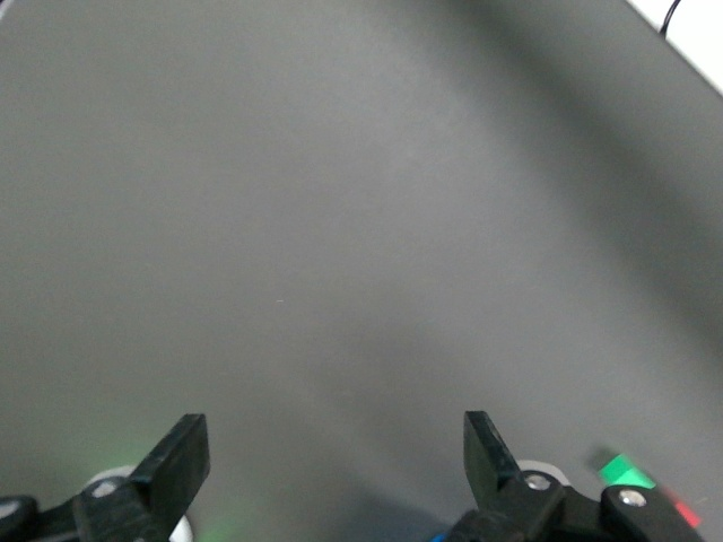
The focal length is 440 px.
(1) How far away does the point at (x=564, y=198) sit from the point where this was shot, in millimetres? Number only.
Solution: 545
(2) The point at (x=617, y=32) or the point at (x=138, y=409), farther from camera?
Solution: point at (x=138, y=409)
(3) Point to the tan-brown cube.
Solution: can't see any tan-brown cube
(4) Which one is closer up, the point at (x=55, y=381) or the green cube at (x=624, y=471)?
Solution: green cube at (x=624, y=471)
